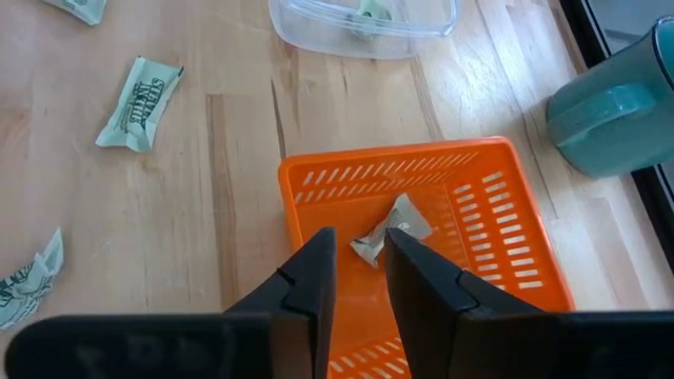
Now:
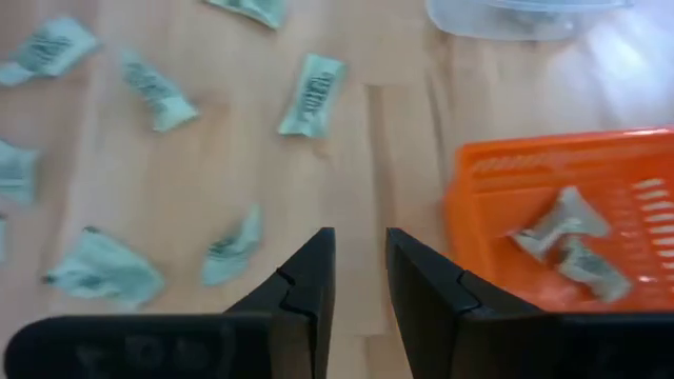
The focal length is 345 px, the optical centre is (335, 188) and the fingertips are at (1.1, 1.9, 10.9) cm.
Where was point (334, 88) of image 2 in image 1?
[166, 97]
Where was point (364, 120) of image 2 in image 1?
[202, 131]
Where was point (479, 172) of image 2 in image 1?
[311, 183]
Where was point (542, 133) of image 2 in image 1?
[378, 144]
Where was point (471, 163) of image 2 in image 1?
[300, 175]
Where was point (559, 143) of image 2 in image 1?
[391, 154]
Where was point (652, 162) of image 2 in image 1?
[468, 170]
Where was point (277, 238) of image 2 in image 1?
[88, 268]
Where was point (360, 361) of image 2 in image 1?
out of view
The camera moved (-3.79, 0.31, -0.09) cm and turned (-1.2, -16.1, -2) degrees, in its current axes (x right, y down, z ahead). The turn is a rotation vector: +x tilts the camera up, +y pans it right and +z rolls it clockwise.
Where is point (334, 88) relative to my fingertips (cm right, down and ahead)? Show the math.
Same point in image 1: (166, 97)
Lens distortion: small
With the camera's turn undone = (166, 97) rotated by (1.2, 16.1, 2) degrees = (277, 94)
Disparity in x = 277 - 334 = -57 px
Pixels from centre = 277 - 335 = -58 px
Depth = (focal length * move right - pixels from centre * move ahead) / disparity = (345 * (-3.79) - (-58) * (-0.09)) / (-57) = (-1307.55 - 5.22) / (-57) = -1312.77 / (-57) = 23.0 cm
Right of the camera = (x - centre x) * depth / focal length = (334 - 335) * 23.0 / 345 = -0.1 cm
Down from the camera = (y - centre y) * depth / focal length = (88 - 188) * 23.0 / 345 = -6.7 cm
From the fingertips = (right, down, depth) - fingertips = (-0.1, -6.7, 23.0) - (1.1, 1.9, 10.9) = (-1.2, -8.6, 12.1) cm
Is that point where the fingertips would close? no
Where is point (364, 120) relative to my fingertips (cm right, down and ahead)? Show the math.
Same point in image 1: (202, 131)
Lens distortion: small
With the camera's turn undone = (202, 131) rotated by (1.2, 16.1, 2) degrees = (307, 125)
Disparity in x = 307 - 364 = -57 px
Pixels from centre = 307 - 335 = -28 px
Depth = (focal length * move right - pixels from centre * move ahead) / disparity = (345 * (-3.79) - (-28) * (-0.09)) / (-57) = (-1307.55 - 2.52) / (-57) = -1310.07 / (-57) = 23.0 cm
Right of the camera = (x - centre x) * depth / focal length = (364 - 335) * 23.0 / 345 = 1.9 cm
Down from the camera = (y - centre y) * depth / focal length = (120 - 188) * 23.0 / 345 = -4.5 cm
From the fingertips = (right, down, depth) - fingertips = (1.9, -4.5, 23.0) - (1.1, 1.9, 10.9) = (0.8, -6.4, 12.1) cm
Is that point where the fingertips would close? no
